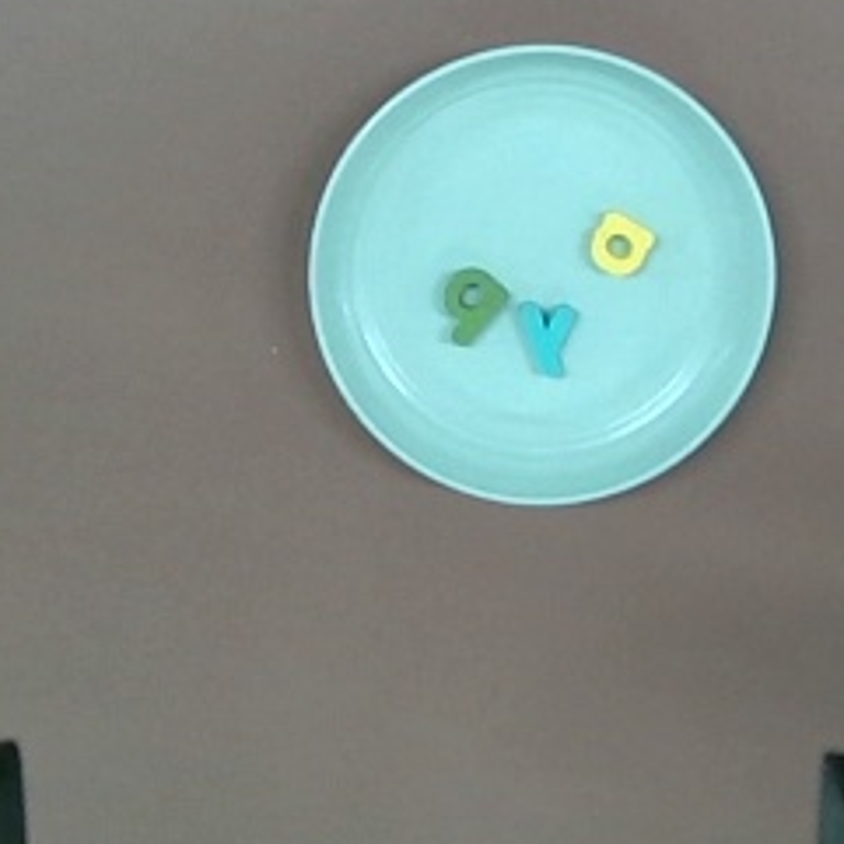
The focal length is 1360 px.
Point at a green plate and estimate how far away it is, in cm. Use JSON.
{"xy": [432, 411], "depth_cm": 60.3}
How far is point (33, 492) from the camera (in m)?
0.62
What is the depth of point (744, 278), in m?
0.58
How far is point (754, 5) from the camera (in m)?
0.58
